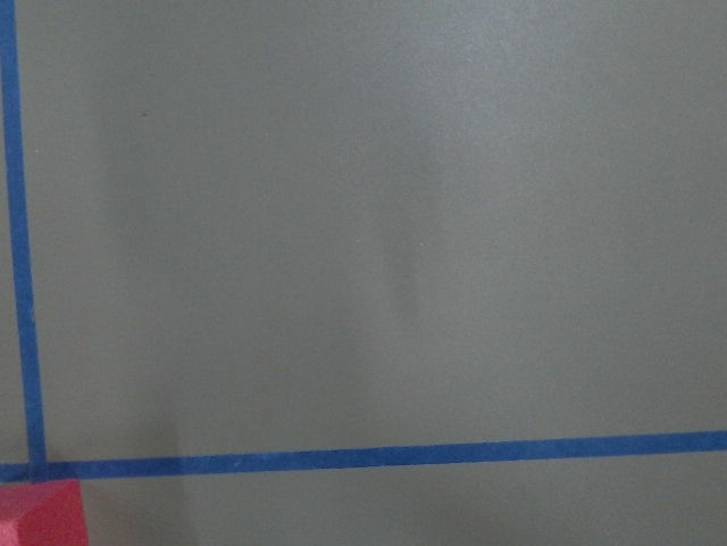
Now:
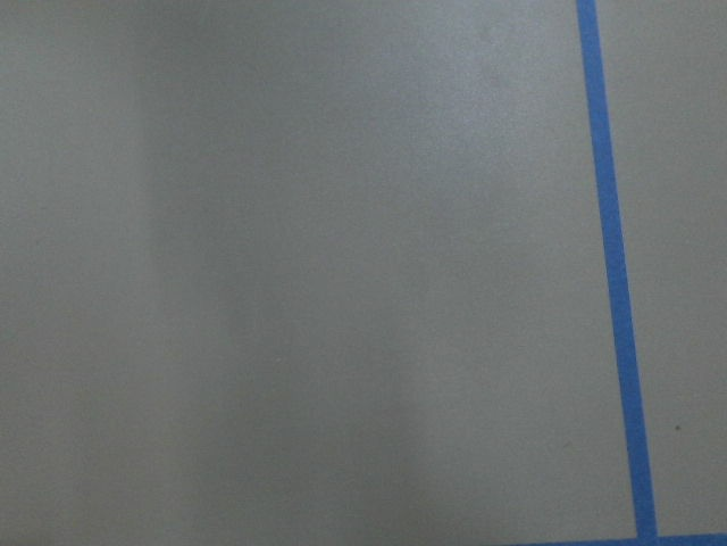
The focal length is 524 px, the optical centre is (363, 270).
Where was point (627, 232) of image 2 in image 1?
out of view
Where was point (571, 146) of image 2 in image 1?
out of view
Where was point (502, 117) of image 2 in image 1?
out of view
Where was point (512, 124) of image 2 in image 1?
out of view
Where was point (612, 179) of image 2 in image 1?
out of view
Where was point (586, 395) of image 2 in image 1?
out of view
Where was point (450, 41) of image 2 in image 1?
out of view
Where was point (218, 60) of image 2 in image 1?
out of view
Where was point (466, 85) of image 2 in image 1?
out of view
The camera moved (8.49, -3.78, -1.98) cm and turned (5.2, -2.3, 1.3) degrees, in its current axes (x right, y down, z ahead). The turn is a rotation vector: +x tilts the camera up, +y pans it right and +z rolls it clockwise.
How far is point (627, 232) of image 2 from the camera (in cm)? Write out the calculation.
In image 1: out of view, so can't triangulate
Depth by eye ≈ 27.7 cm
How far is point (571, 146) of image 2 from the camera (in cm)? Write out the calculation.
In image 1: out of view, so can't triangulate
Depth by eye ≈ 28.5 cm
